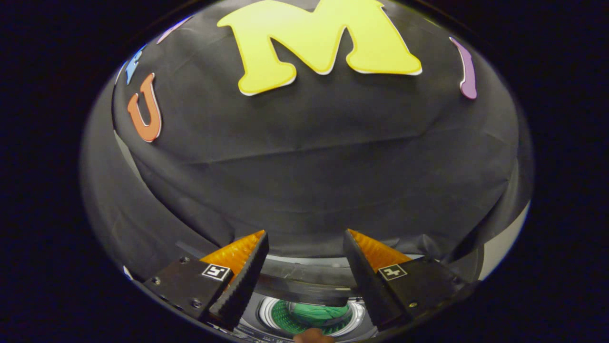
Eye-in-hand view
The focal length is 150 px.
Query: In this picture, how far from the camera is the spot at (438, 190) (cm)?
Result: 39.3
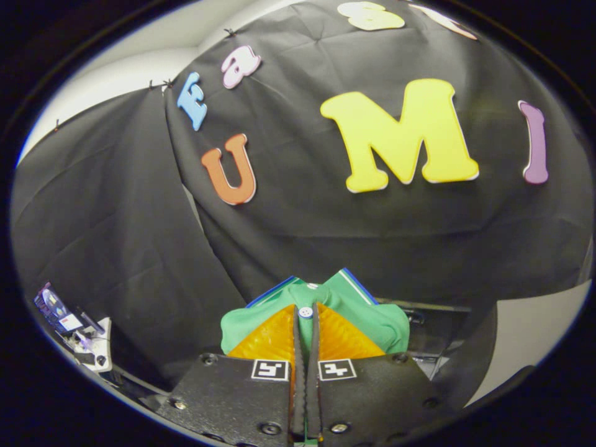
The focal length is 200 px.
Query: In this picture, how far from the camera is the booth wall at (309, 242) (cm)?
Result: 71.9
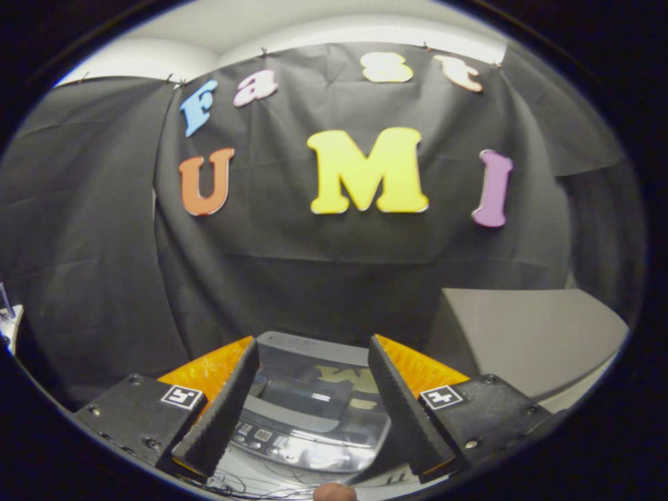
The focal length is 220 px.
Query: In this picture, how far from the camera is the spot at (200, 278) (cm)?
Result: 85.0
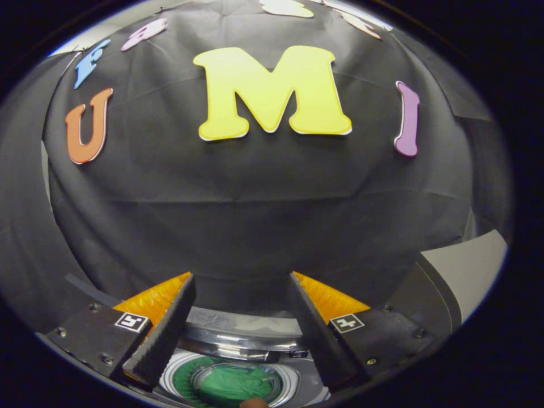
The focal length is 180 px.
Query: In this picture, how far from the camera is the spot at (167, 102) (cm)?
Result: 33.9
